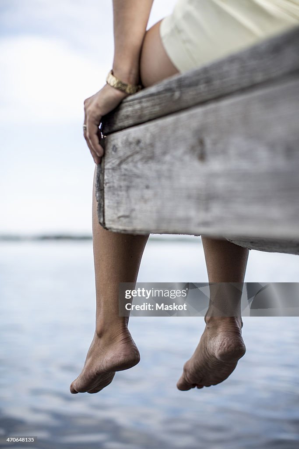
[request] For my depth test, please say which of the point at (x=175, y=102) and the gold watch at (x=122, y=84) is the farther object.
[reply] The gold watch at (x=122, y=84).
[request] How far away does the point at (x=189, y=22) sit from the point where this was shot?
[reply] About 1.27 m.
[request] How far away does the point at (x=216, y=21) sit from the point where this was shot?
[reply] About 1.25 m.
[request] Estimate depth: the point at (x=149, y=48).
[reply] About 1.35 m.
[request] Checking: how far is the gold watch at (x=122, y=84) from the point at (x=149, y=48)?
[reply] About 0.08 m.
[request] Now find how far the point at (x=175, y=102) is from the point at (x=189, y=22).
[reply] About 0.19 m.
